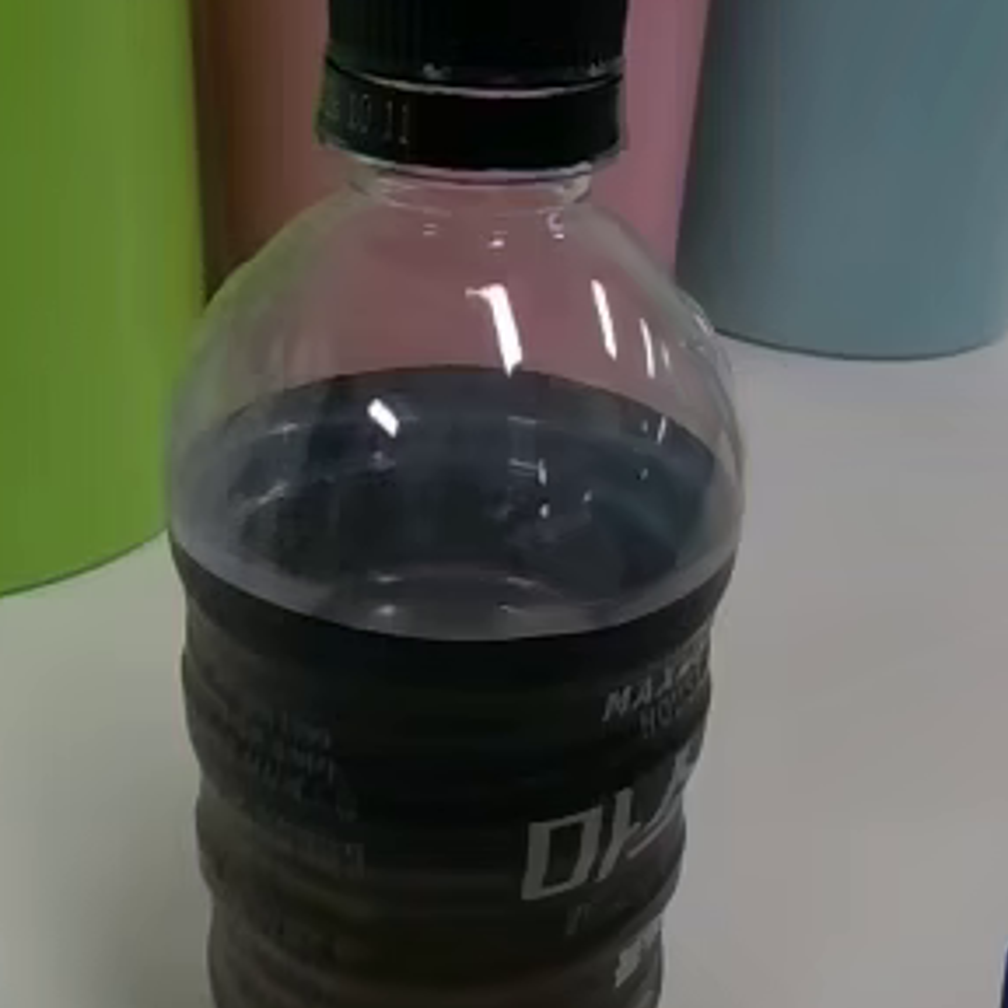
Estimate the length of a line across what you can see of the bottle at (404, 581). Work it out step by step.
Real span ≈ 6.0 cm
Edge pixels: (183, 581), (726, 581)
Span in pixels = 726 - 183 = 543 px
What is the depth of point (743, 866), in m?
0.28
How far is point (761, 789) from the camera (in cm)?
29.5
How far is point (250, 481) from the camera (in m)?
0.14
